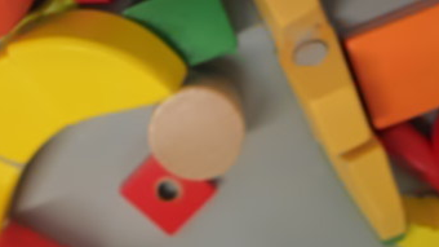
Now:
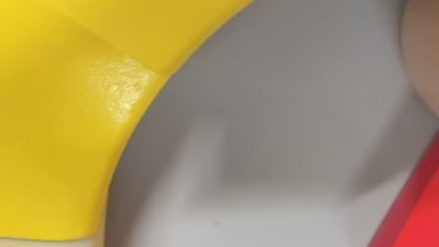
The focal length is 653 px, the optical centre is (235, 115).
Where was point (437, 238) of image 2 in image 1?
[149, 179]
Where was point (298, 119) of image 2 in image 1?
[111, 120]
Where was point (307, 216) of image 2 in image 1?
[105, 159]
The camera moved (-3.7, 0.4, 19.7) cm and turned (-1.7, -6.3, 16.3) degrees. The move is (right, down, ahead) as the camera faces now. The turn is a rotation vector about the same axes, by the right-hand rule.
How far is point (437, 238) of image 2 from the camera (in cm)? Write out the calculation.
Match in image 1: (149, 179)
Lens distortion: small
Without the rotation = (149, 179) rotated by (1.7, 6.3, -16.3) degrees = (239, 171)
Disparity in x = 239 − 437 = -198 px
Pixels from centre = 239 − 235 = 4 px
Depth = (focal length × move right − pixels from centre × move ahead) / disparity = (653 × (-3.7) − 4 × 19.7) / (-198) = (-2416.1 − 78.8) / (-198) = -2494.9 / (-198) = 12.6 cm
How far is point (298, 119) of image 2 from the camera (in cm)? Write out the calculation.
Match in image 1: (111, 120)
Lens distortion: small
Without the rotation = (111, 120) rotated by (1.7, 6.3, -16.3) degrees = (187, 125)
Disparity in x = 187 − 298 = -111 px
Pixels from centre = 187 − 235 = -48 px
Depth = (focal length × move right − pixels from centre × move ahead) / disparity = (653 × (-3.7) − (-48) × 19.7) / (-111) = (-2416.1 − (-945.6)) / (-111) = -1470.5 / (-111) = 13.2 cm
